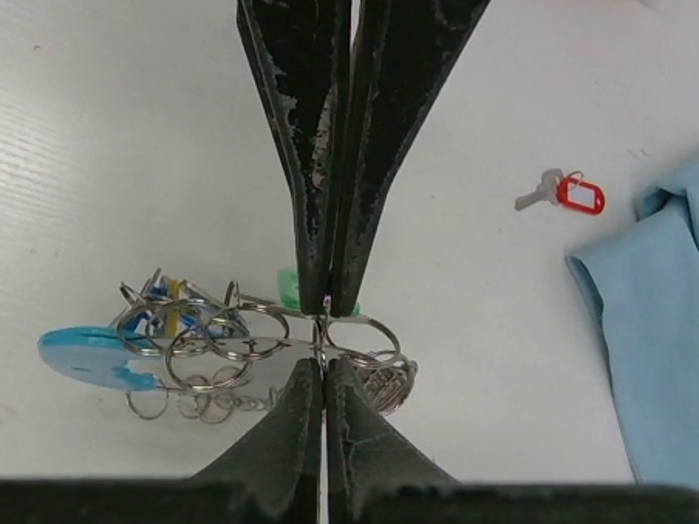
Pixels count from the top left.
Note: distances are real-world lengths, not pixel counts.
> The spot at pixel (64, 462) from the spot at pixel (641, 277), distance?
Close to 37.6 cm.
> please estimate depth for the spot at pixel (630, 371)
It's about 43.3 cm away.
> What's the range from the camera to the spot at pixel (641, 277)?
Looks like 42.2 cm.
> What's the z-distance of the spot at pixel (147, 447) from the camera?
The spot at pixel (147, 447) sits about 28.8 cm away.
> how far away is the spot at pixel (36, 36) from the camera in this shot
Around 29.1 cm.
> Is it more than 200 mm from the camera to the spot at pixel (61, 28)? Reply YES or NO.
YES
